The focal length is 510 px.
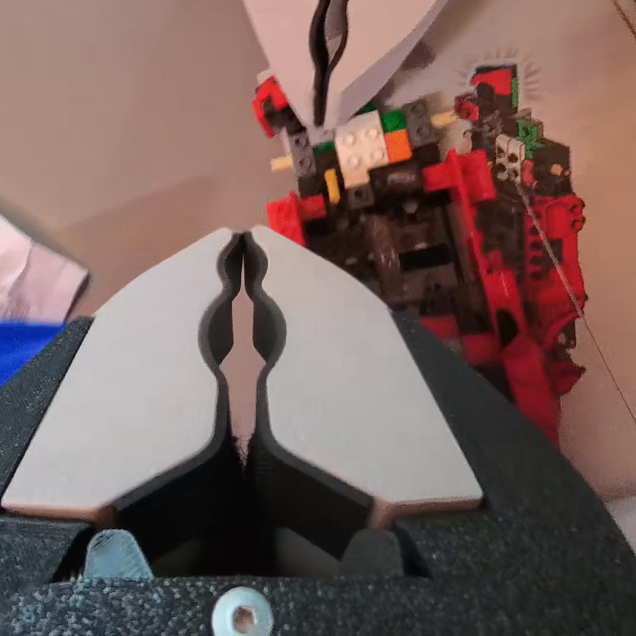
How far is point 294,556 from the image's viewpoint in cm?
18.2

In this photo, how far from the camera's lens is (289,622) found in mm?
53

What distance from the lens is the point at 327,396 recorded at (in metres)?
0.081

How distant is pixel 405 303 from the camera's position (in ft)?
0.565

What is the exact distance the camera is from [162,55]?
0.201 metres

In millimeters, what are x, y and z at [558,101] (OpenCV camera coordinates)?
(79, -75, 180)

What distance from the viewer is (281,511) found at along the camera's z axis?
7.8cm

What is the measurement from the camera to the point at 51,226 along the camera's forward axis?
20.4 cm

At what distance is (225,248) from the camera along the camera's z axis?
4.44 inches

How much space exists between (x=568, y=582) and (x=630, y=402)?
0.419ft

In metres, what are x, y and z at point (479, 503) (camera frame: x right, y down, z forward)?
(0.019, 0.023, 0.071)

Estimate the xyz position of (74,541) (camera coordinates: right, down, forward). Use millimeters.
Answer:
(-30, 26, 60)

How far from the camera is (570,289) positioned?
17.7 centimetres
